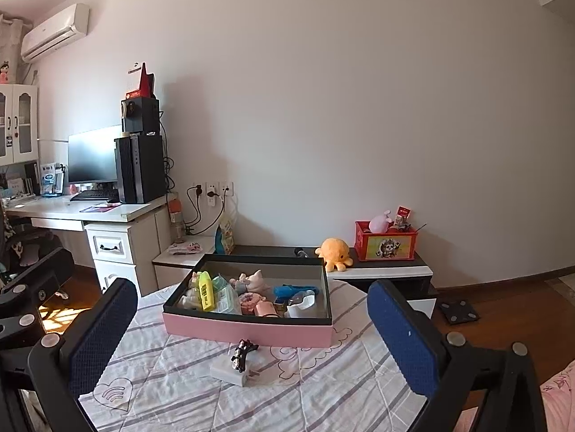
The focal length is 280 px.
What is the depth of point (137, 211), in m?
1.26
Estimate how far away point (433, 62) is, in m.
1.24
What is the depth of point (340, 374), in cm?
31.9
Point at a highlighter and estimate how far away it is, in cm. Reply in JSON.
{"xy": [206, 291], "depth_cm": 47.7}
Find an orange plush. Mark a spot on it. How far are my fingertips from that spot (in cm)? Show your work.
Where the fingertips would meet: pixel (252, 279), depth: about 12.9 cm
Orange plush: pixel (333, 252), depth: about 129.0 cm
Ahead = object depth - fingertip depth = 129.0 - 12.9 = 116.1 cm
Right of the fingertips: about 40.6 cm
Down from the fingertips: about 20.3 cm
Total distance = sqrt(ahead^2 + right^2 + down^2) = sqrt(116.1^2 + 40.6^2 + 20.3^2) = 124.7 cm
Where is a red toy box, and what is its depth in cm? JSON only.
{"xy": [385, 245], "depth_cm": 131.0}
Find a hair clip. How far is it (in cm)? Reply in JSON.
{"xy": [241, 350], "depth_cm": 35.6}
